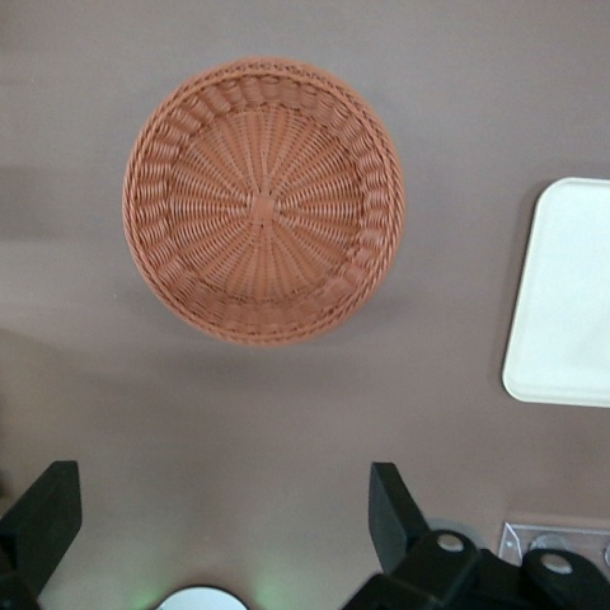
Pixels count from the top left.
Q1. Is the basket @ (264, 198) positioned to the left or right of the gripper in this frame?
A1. right

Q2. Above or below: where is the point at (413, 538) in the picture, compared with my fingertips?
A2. below

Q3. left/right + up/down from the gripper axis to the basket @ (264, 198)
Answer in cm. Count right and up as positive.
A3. 1.4, 11.2

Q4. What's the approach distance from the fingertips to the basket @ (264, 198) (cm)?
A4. 41.2

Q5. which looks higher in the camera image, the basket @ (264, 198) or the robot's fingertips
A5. the basket @ (264, 198)

